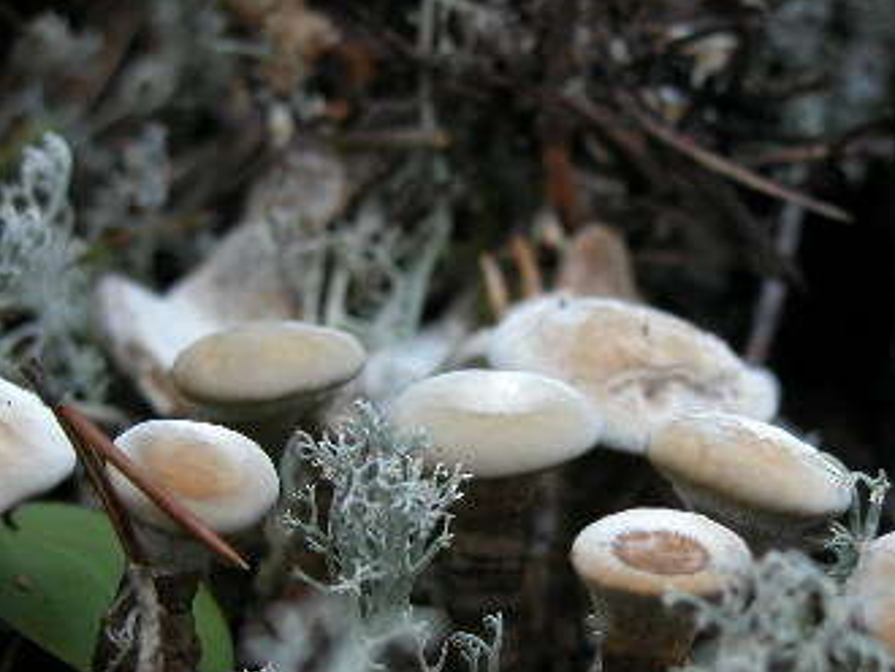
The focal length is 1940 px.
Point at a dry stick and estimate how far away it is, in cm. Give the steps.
Pixel: (736, 169)
Opposite edges: (630, 115), (850, 220)
Size in pixels = √((850 - 630)² + (220 - 115)²) = 244 px
Actual size ≈ 3.8 cm
Distance from the camera = focal length × actual size / size in pixels = 1940 × 3.8 / 244 = 30.2 cm
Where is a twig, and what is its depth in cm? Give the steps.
Pixel: (90, 467)
Opposite edges: (31, 364), (142, 562)
Size in pixels = √((142 - 31)² + (562 - 364)²) = 227 px
Actual size ≈ 2.3 cm
Distance from the camera = focal length × actual size / size in pixels = 1940 × 2.3 / 227 = 19.7 cm
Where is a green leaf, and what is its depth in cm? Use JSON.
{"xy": [63, 583], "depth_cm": 20.9}
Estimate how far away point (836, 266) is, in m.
0.38
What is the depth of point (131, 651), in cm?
19.7
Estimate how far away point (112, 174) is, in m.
0.32
